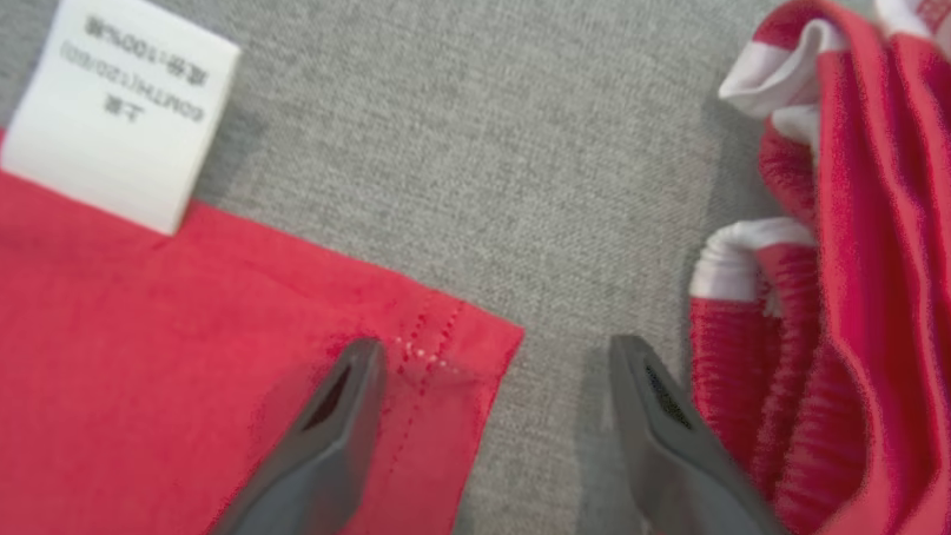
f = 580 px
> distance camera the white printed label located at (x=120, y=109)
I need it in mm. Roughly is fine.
Approximately 84 mm
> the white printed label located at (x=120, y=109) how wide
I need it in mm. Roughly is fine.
Approximately 26 mm
